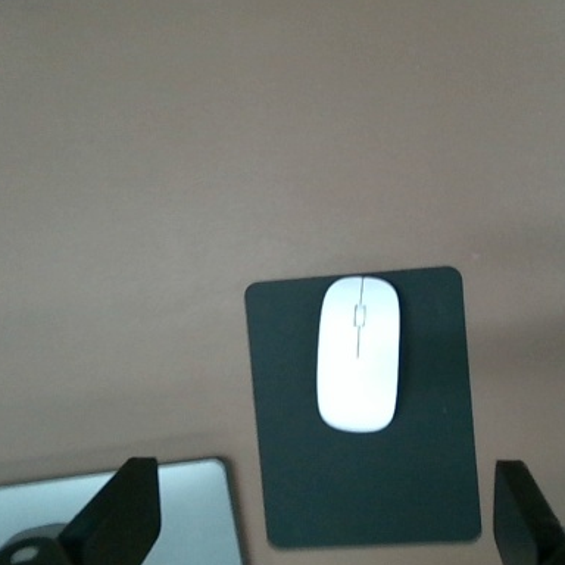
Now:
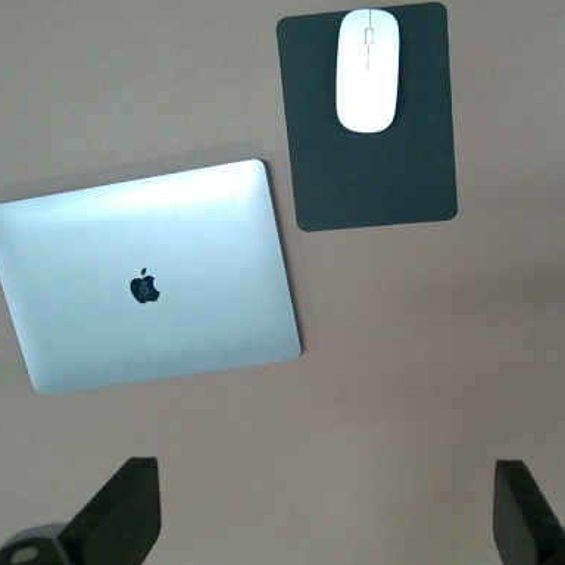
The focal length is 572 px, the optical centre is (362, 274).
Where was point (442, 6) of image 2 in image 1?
[455, 272]
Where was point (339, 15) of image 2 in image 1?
[323, 283]
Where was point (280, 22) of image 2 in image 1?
[249, 288]
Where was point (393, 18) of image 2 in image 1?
[392, 289]
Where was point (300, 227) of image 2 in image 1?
[271, 545]
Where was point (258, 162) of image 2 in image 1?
[215, 462]
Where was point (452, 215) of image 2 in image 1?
[475, 535]
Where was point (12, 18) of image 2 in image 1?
out of view
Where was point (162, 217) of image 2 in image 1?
hidden
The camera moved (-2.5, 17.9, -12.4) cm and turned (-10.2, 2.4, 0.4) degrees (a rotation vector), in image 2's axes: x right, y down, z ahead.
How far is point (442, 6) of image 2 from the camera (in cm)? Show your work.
Same point in image 1: (455, 272)
Lens distortion: small
Without the rotation = (455, 272) rotated by (10.2, -2.4, -0.4) degrees = (431, 169)
Parallax in y = 169 − 6 = 163 px
Pixels from centre = 169 − 274 = -105 px
Depth = (focal length × move down − pixels from centre × move ahead) ÷ parallax = (572 × 17.9 − (-105) × (-12.4)) ÷ 163 = (10238.8 − 1302) ÷ 163 = 8936.8 ÷ 163 = 54.8 cm
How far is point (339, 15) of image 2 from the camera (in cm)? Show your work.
Same point in image 1: (323, 283)
Lens distortion: small
Without the rotation = (323, 283) rotated by (10.2, -2.4, -0.4) degrees = (298, 181)
Parallax in y = 181 − 15 = 166 px
Pixels from centre = 181 − 274 = -93 px
Depth = (focal length × move down − pixels from centre × move ahead) ÷ parallax = (572 × 17.9 − (-93) × (-12.4)) ÷ 166 = (10238.8 − 1153.2) ÷ 166 = 9085.6 ÷ 166 = 54.7 cm
